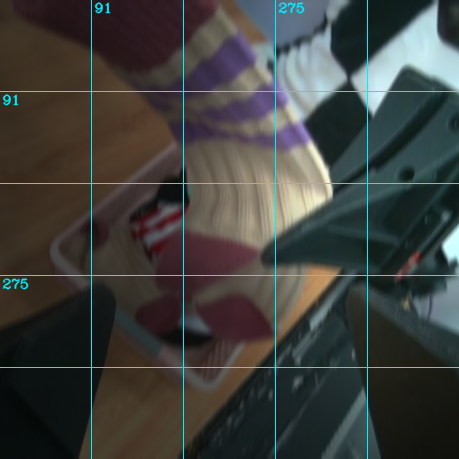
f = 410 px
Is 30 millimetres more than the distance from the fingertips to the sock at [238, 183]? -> no
